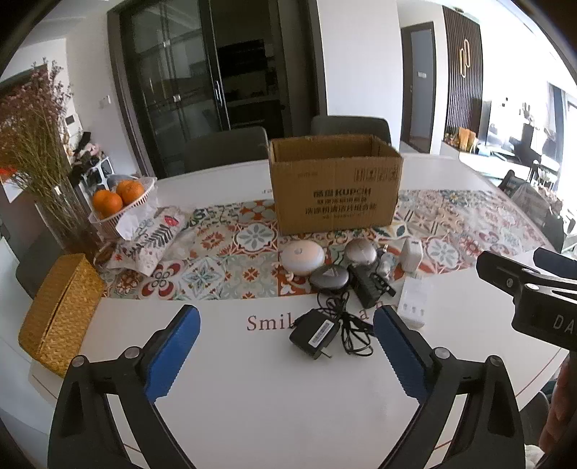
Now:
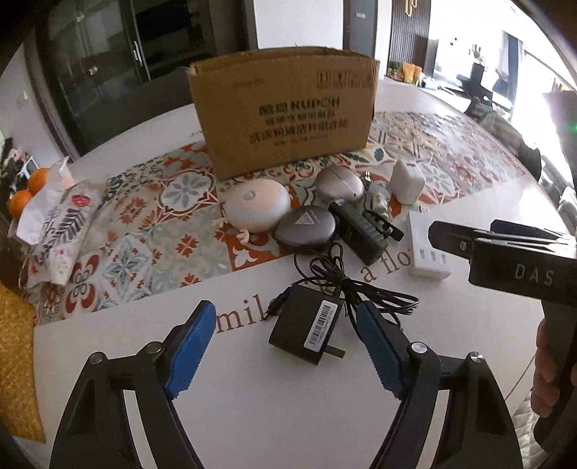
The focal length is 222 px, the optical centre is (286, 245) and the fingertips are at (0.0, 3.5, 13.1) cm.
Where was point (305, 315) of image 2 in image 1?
[313, 326]
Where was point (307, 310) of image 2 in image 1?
[314, 323]
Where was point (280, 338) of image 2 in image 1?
[296, 337]
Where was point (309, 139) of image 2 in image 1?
[347, 216]
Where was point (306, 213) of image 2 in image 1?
[331, 268]
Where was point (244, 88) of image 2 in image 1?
[305, 177]
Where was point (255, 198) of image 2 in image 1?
[302, 254]
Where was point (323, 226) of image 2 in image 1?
[340, 278]
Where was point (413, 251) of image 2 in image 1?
[398, 305]
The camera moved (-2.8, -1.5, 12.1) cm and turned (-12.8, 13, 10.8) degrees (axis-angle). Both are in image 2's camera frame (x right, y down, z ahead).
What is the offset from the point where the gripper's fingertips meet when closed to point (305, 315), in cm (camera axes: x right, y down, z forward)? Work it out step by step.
In image 1: (313, 326)
Lens distortion: small
Without the rotation = (313, 326) rotated by (12.8, -13, -10.8) degrees = (272, 272)
Parallax in y = 272 - 315 = -43 px
Pixels from centre = 272 - 245 = 27 px
Depth = (focal length * move down - pixels from centre * move ahead) / parallax = (222 * (-1.5) - 27 * 12.1) / (-43) = (-333 - 326.7) / (-43) = -659.7 / (-43) = 15.3 cm
Right of the camera ≈ 1.4 cm
Down from the camera ≈ 5.0 cm
From the fingertips = (right, down, depth) - fingertips = (1.4, 5.0, 15.3) - (0.0, 3.5, 13.1) = (1.4, 1.5, 2.2) cm
If I closed now, would that point be between the fingertips? no
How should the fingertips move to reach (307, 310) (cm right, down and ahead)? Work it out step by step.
In image 1: (314, 323)
Lens distortion: too large to triangulate
Estimated depth ≈ 15.8 cm
Right of the camera ≈ 1.5 cm
Down from the camera ≈ 4.8 cm
From the fingertips = (right, down, depth) - fingertips = (1.5, 4.8, 15.8) - (0.0, 3.5, 13.1) = (1.5, 1.3, 2.7) cm
If I closed now, would that point be between the fingertips? no
